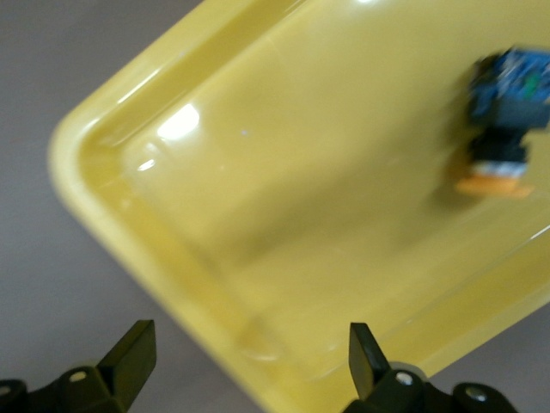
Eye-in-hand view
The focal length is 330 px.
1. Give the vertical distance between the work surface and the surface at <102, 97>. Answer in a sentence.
The surface at <102, 97> is 2.6 cm above the work surface.
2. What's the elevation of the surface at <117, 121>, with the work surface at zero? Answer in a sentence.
Relative to the work surface, the height of the surface at <117, 121> is 2.0 cm.
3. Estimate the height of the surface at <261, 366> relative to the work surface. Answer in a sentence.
Relative to the work surface, the height of the surface at <261, 366> is 2.4 cm.
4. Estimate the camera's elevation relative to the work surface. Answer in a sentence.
The camera is 21.2 cm above the work surface.
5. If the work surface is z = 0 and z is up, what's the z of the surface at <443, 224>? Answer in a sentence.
Relative to the work surface, the height of the surface at <443, 224> is 0.0 cm.
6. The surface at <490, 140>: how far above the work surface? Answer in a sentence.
Relative to the work surface, the height of the surface at <490, 140> is 2.0 cm.
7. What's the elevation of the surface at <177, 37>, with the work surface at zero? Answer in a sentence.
The surface at <177, 37> is 2.7 cm above the work surface.
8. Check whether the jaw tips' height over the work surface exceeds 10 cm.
No.
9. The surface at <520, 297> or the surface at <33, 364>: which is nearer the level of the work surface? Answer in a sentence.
Of the surface at <520, 297> and the surface at <33, 364>, the surface at <33, 364> is lower.
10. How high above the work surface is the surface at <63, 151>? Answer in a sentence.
Measured up from the work surface, the surface at <63, 151> is at 2.9 cm.
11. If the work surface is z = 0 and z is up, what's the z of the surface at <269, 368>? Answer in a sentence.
Measured up from the work surface, the surface at <269, 368> is at 1.9 cm.
